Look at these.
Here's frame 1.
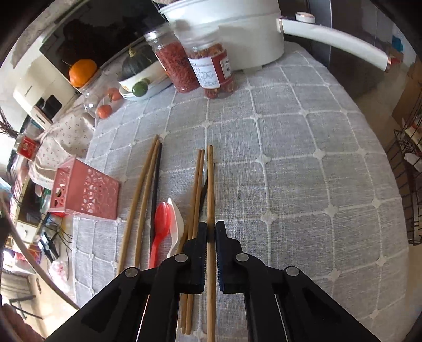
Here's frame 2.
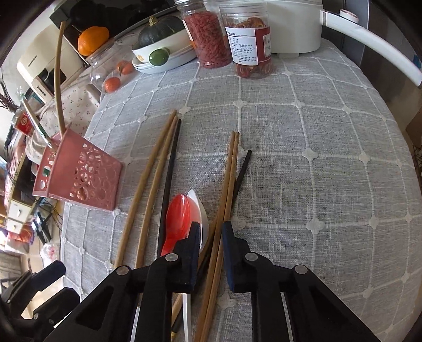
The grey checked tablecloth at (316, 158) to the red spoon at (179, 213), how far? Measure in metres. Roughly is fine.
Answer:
I'd say 0.14 meters.
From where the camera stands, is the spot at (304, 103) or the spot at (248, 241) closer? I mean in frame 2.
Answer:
The spot at (248, 241) sits closer.
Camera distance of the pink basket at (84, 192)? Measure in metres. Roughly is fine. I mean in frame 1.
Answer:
0.17 meters.
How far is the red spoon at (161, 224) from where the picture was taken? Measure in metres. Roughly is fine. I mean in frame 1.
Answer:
About 0.19 meters.
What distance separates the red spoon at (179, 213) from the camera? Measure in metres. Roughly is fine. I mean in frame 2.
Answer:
Its depth is about 0.14 meters.
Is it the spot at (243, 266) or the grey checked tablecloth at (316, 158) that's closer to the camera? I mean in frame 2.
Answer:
The spot at (243, 266) is nearer.
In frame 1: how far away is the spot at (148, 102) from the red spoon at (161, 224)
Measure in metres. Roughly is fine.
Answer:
The distance is about 0.27 meters.
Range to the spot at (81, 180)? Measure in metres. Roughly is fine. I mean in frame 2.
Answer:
0.13 meters.
